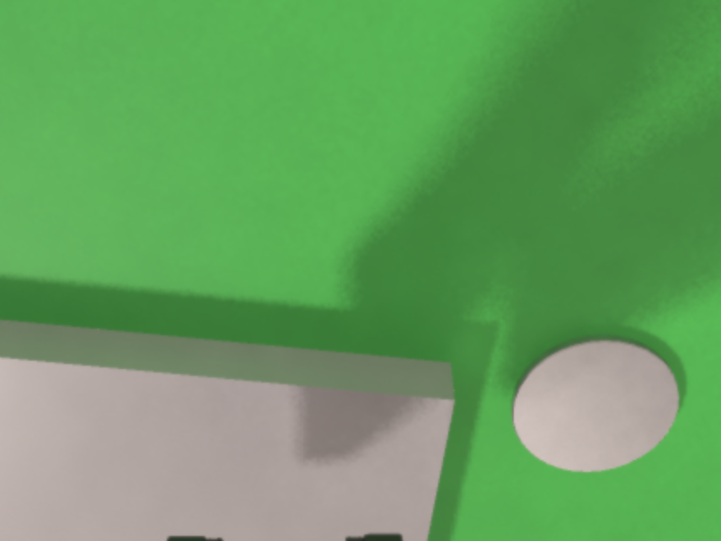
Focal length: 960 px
[INFO] depth to the coin @ (595, 403) (cm): 14.6
[INFO] measured depth of the spot at pixel (531, 223) (cm): 13.3
[INFO] depth at the spot at pixel (113, 83) (cm): 12.4
[INFO] the tile @ (112, 464) depth estimate (cm): 14.4
[INFO] 3D distance between the tile @ (112, 464) and the coin @ (595, 403) (cm): 7.4
[INFO] the spot at pixel (504, 64) observed depth (cm): 12.2
[INFO] distance from camera to the spot at pixel (133, 467) (cm): 14.5
[INFO] estimated depth of the spot at pixel (32, 445) (cm): 14.3
